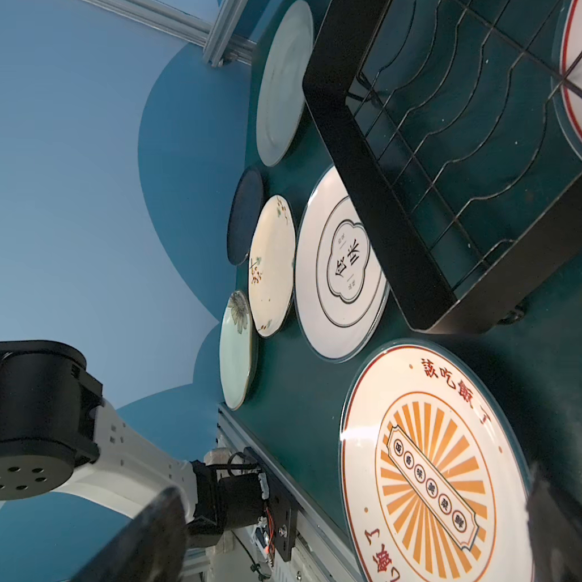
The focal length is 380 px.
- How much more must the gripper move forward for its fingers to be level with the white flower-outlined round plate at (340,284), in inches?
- 12.2 in
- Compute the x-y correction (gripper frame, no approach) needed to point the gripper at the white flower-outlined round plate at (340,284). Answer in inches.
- 0.1 in left / 3.9 in down
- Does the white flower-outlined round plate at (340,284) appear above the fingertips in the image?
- yes
